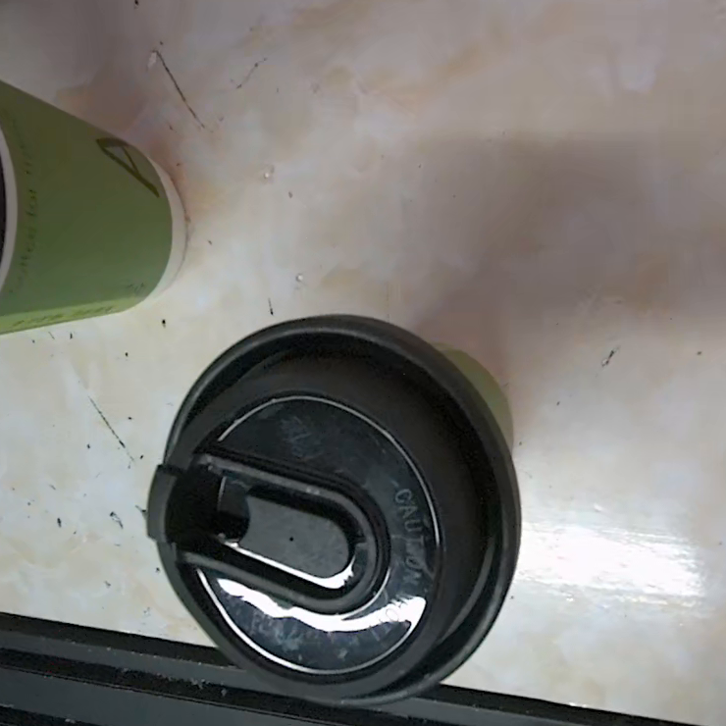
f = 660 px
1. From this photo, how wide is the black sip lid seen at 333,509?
Close to 0.08 m.
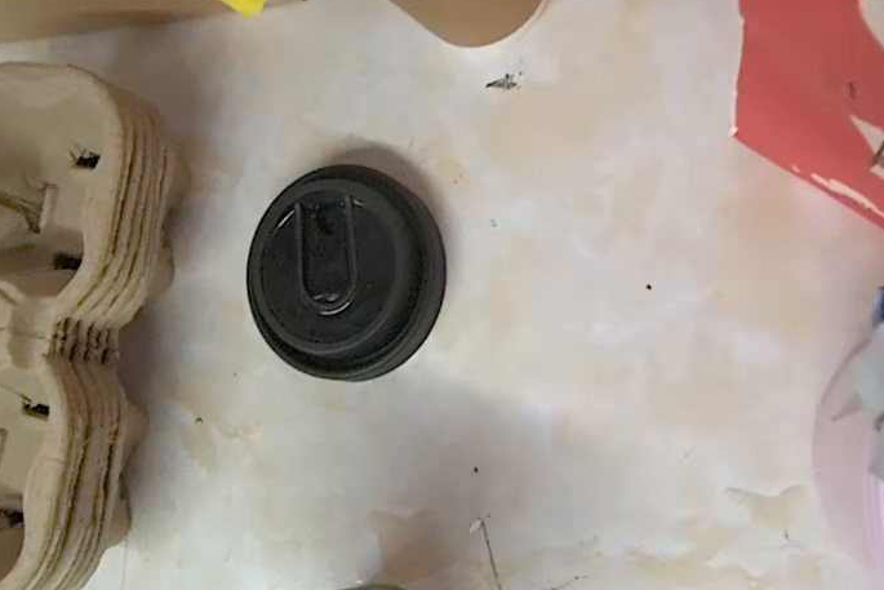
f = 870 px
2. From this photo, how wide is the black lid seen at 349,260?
Close to 0.09 m.
